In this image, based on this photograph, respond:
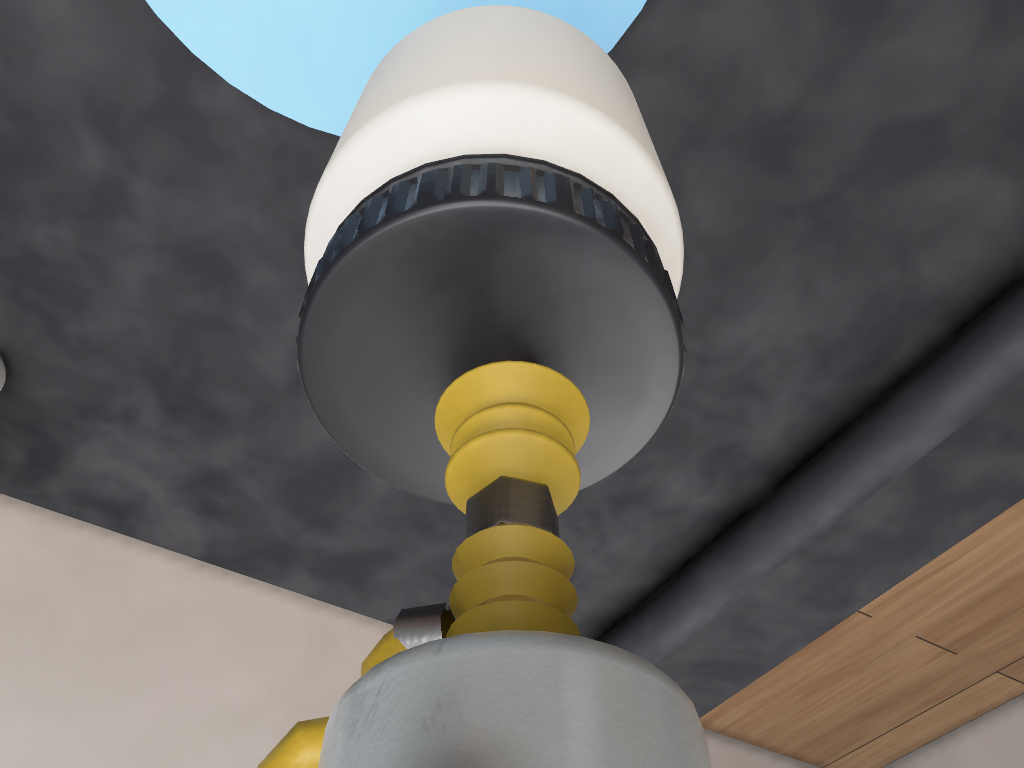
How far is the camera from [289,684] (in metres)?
1.57

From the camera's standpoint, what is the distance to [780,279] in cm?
37.1

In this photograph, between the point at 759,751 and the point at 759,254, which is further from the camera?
the point at 759,751

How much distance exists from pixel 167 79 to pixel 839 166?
28.8cm

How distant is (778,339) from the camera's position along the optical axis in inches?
15.47

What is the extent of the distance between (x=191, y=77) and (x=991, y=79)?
32.9cm

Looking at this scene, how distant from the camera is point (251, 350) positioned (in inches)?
15.63

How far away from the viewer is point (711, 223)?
0.35 m

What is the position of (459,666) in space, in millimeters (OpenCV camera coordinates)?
(-5, 25, 67)

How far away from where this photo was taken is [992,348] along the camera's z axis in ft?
1.19

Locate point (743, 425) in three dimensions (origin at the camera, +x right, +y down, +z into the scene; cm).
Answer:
(13.1, 2.3, 43.0)

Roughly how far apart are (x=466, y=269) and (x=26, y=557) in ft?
5.52

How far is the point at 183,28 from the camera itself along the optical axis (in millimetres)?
297

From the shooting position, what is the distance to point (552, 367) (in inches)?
4.54

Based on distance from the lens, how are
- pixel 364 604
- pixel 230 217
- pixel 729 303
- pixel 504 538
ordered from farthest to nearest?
pixel 364 604
pixel 729 303
pixel 230 217
pixel 504 538

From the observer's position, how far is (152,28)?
11.82 inches

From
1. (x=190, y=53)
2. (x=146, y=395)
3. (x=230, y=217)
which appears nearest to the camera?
(x=190, y=53)

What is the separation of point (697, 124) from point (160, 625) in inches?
60.45

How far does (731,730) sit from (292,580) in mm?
1953

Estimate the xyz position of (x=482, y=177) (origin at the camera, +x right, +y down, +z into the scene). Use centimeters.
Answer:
(-0.4, -2.8, 10.4)

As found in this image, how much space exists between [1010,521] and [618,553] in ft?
4.79

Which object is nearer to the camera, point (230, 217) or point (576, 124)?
point (576, 124)
